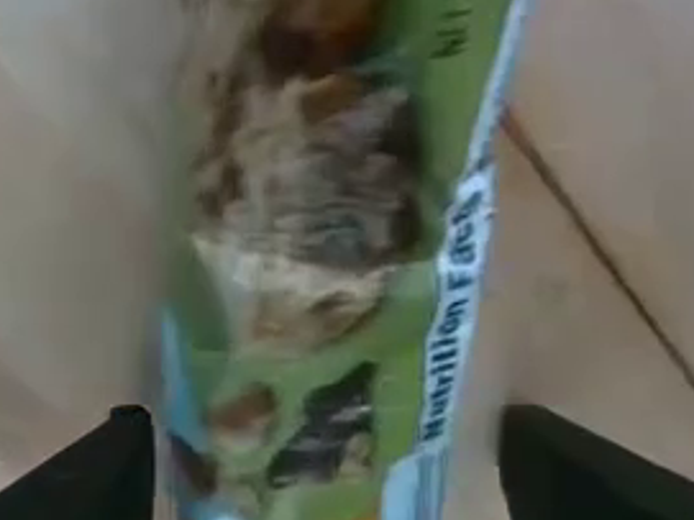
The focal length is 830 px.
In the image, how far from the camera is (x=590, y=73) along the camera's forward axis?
9.0 cm

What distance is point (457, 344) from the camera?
8.8 centimetres

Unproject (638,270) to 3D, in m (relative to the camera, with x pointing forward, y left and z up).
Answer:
(0.099, -0.033, -0.001)

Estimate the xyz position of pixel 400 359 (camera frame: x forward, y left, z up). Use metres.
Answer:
(0.084, -0.005, -0.010)

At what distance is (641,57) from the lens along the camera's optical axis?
8.9 centimetres

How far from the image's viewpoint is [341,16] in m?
0.070

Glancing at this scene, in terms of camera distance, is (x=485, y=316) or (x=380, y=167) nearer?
(x=380, y=167)

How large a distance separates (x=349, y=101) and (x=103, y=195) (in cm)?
3.8

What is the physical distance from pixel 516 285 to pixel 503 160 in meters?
0.016

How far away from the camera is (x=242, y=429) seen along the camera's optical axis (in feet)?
0.282

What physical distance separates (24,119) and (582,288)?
0.067m

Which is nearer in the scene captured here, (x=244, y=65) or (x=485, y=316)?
(x=244, y=65)

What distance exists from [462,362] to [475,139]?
2.5 cm

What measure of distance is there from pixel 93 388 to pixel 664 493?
0.070 metres

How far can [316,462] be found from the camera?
0.286 ft

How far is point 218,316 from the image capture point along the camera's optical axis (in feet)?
0.268

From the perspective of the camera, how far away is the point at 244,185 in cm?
7.6

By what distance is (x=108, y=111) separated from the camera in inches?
3.65

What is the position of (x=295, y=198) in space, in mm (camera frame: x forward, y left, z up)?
(75, 5, 5)

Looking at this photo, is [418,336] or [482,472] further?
[482,472]

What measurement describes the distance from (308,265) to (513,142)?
0.030 m
